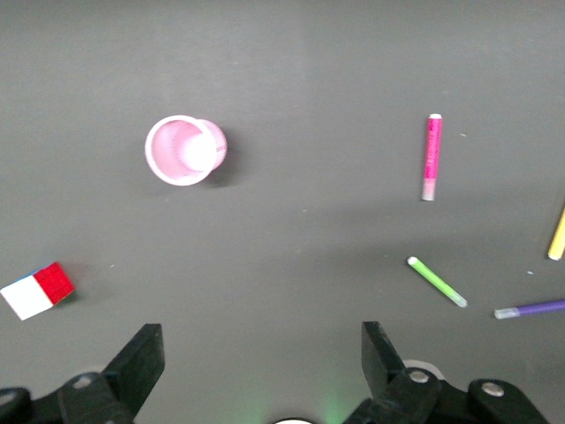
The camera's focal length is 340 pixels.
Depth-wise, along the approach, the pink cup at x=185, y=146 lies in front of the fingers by 37.8cm.
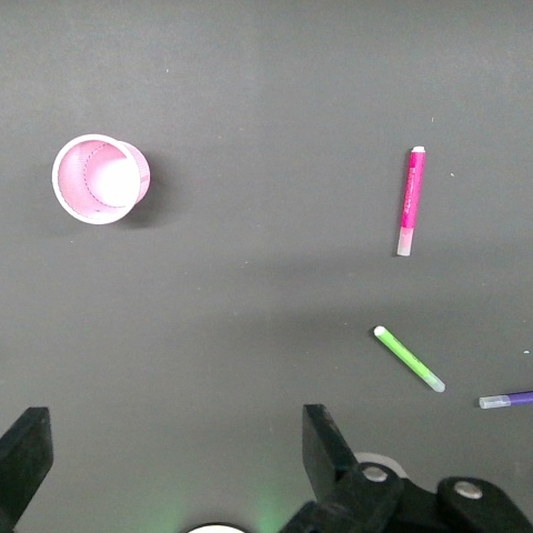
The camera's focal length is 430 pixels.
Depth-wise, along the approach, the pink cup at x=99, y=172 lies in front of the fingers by 37.1cm.
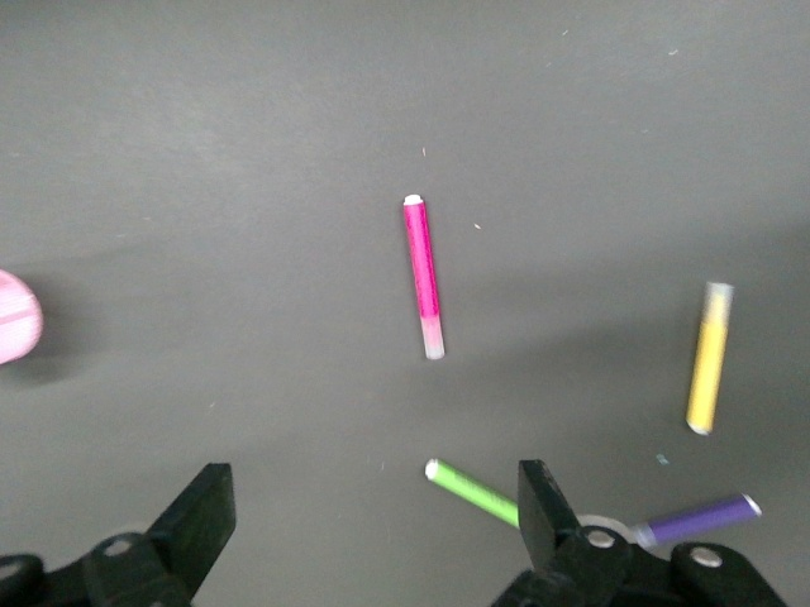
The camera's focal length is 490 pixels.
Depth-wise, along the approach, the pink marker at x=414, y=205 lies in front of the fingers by 23.4cm.
